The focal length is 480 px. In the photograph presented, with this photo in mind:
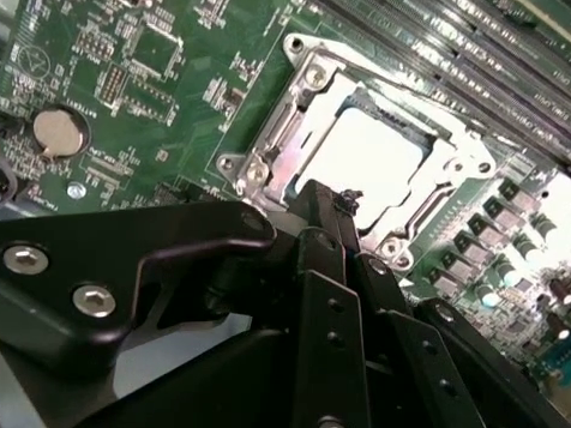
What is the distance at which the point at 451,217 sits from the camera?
0.701 ft

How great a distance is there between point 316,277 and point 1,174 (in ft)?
0.55

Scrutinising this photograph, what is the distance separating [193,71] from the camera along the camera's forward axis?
7.43 inches

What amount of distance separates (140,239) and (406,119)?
13.6cm

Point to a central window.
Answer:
(359,166)

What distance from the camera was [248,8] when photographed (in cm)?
17.8

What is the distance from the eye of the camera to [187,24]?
0.18 metres

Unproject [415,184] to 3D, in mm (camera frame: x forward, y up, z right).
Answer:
(200, 12, 55)

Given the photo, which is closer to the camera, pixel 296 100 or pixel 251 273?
pixel 251 273

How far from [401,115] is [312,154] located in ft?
0.13

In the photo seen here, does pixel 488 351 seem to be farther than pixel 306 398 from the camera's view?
Yes

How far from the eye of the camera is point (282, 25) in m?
0.18

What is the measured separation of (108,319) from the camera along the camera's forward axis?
0.07m

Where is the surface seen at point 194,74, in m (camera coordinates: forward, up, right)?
(0.189, 0.055, -0.036)

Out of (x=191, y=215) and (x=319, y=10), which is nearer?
(x=191, y=215)

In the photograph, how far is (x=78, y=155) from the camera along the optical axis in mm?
205

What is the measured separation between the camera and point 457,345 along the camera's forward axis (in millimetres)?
107

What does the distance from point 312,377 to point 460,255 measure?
0.17 m
